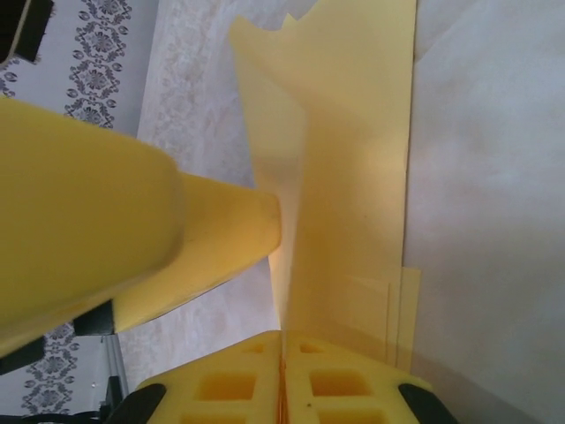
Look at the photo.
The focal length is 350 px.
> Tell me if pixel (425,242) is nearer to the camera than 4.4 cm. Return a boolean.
False
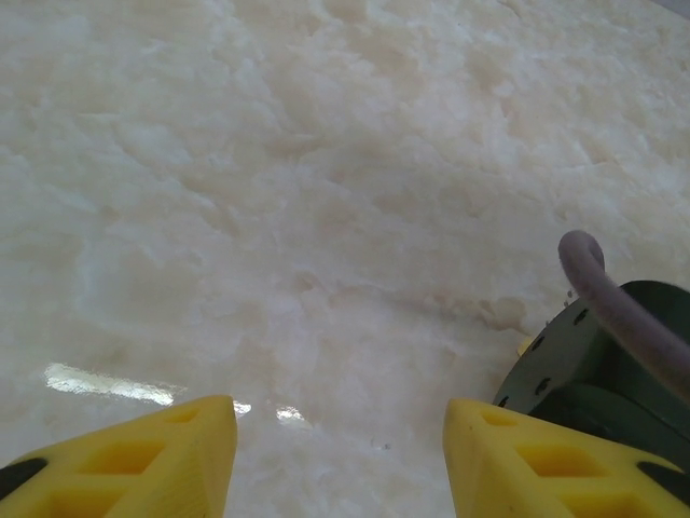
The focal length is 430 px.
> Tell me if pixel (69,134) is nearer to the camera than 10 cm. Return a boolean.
False
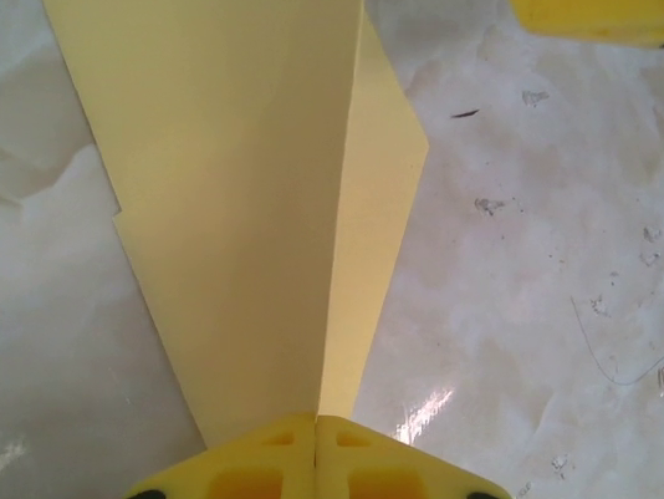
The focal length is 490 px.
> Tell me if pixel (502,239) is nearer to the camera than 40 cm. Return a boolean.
True
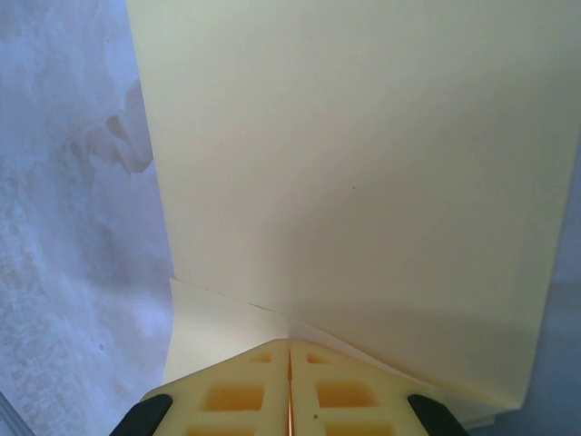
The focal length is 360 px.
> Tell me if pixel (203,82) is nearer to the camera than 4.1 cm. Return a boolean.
False
